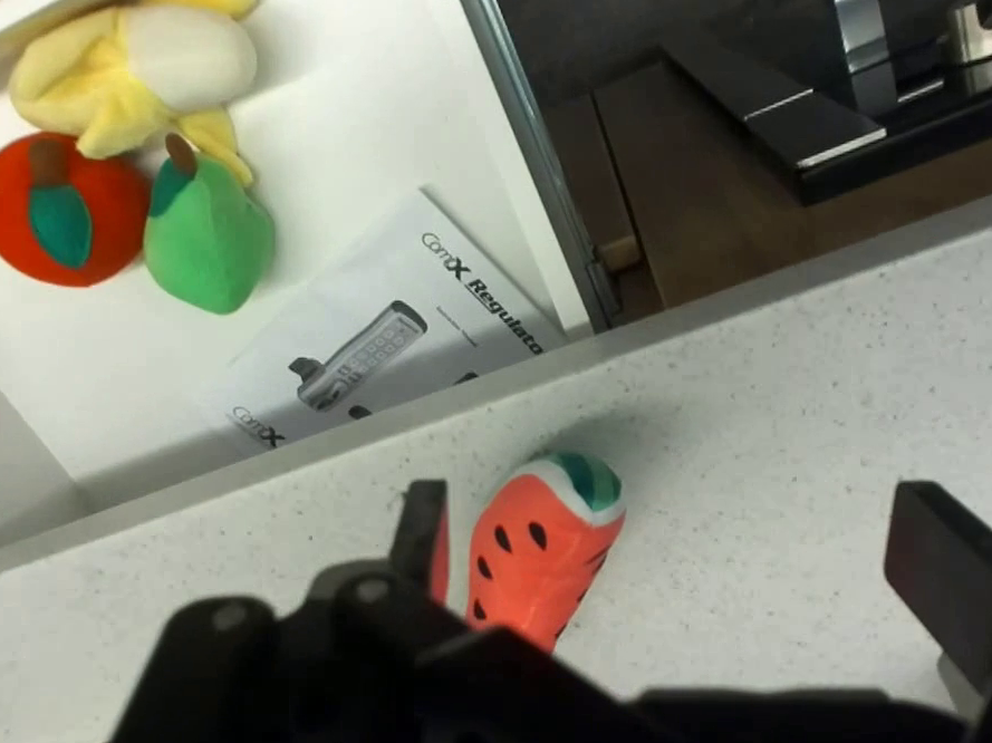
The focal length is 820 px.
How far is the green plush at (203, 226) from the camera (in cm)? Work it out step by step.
True span: about 7.0 cm
Edges: (165, 290), (234, 177)
Span in pixels = sqrt((234 - 165)^2 + (290 - 177)^2) = 132 px
Distance = focal length * true span / span in pixels = 820 * 7.0 / 132 = 43.5 cm
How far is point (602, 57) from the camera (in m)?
1.054
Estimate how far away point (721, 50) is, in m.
0.732
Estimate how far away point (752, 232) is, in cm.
41.5
